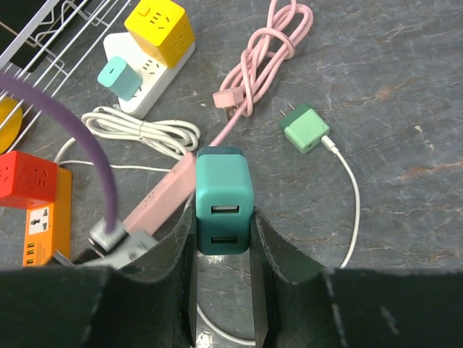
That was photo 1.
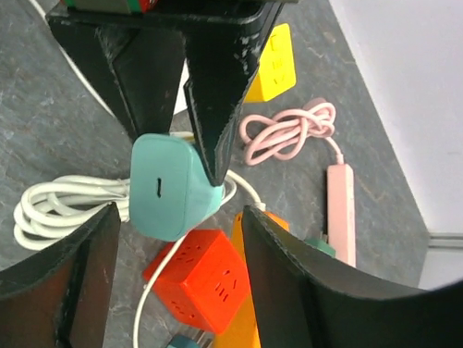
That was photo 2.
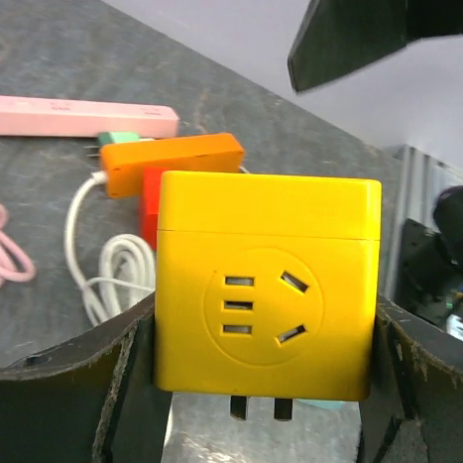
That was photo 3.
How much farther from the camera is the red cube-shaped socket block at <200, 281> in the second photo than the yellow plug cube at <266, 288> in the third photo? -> 0.176 m
